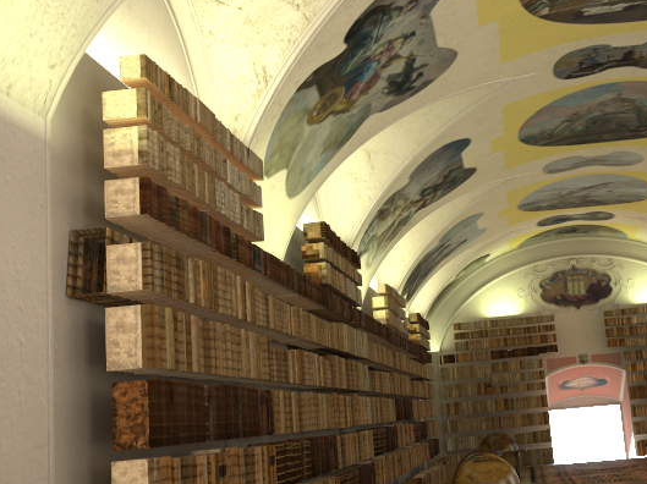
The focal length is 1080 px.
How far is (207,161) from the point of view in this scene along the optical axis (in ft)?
32.7

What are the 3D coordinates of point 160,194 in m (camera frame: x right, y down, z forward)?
(-1.25, -0.37, 8.59)

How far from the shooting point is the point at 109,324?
321 inches

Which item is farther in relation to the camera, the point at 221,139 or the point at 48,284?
the point at 221,139

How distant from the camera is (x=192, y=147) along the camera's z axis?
31.2ft

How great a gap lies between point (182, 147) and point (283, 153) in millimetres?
4484

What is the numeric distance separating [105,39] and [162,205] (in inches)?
73.3

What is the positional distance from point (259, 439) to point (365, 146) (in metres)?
7.04

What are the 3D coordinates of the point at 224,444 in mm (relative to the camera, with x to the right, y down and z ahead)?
(-1067, 2208, 12194)

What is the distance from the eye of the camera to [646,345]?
3508cm

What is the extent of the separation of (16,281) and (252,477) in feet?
13.3

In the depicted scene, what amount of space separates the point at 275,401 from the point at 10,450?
201 inches

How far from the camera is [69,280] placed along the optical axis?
8.30m

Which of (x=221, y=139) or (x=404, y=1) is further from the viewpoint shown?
(x=404, y=1)

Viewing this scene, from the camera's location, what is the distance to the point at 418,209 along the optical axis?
2320 cm

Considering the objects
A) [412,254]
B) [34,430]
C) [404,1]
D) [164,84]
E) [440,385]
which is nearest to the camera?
[34,430]

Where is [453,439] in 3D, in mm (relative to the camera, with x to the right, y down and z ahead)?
(4267, 6477, 35730)

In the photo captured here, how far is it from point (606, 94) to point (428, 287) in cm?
1590

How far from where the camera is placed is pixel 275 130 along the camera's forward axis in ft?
42.7

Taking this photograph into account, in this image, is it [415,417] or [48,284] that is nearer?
[48,284]

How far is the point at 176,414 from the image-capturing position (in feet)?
27.7

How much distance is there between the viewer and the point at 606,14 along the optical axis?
15.6 m

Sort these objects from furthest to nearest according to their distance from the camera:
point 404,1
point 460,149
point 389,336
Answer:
1. point 389,336
2. point 460,149
3. point 404,1
